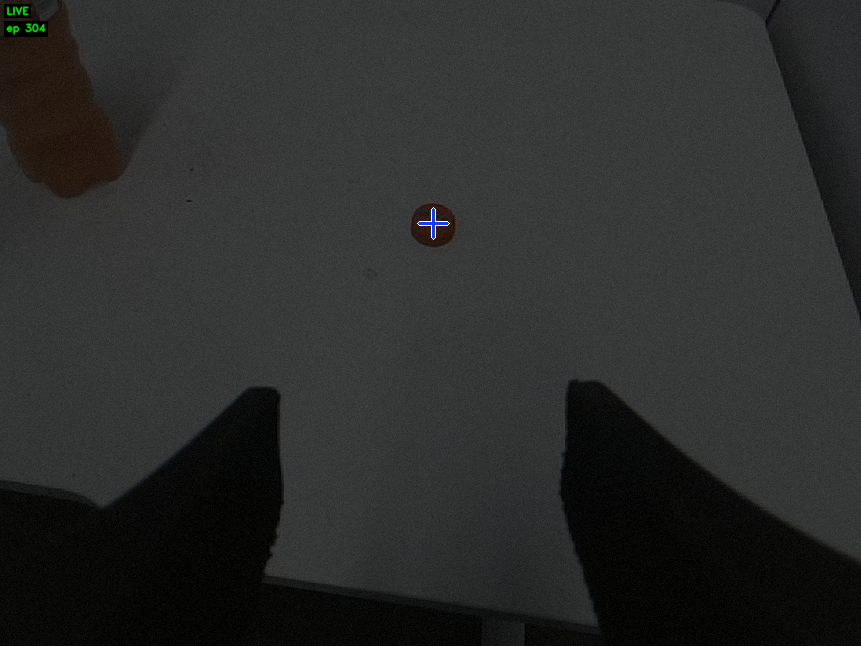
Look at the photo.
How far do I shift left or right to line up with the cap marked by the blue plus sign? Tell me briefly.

Something like 1.0 cm right.

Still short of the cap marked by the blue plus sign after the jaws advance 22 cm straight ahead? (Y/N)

Y

